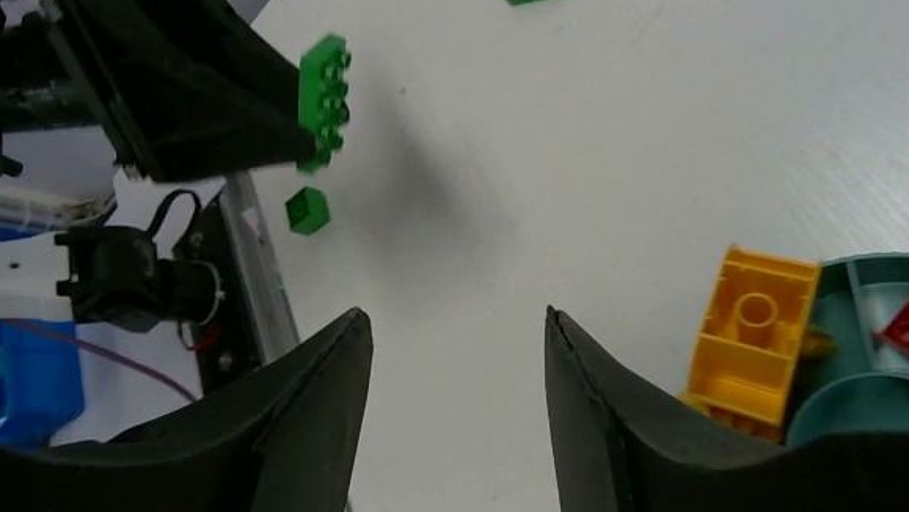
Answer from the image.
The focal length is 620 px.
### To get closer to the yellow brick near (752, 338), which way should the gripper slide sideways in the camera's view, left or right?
right

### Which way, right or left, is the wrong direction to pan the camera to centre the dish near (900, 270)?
left

